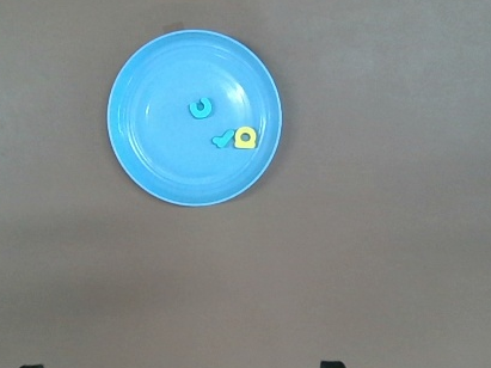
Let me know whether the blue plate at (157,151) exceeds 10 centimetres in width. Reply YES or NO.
YES
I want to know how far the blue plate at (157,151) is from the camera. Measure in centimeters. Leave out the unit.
55
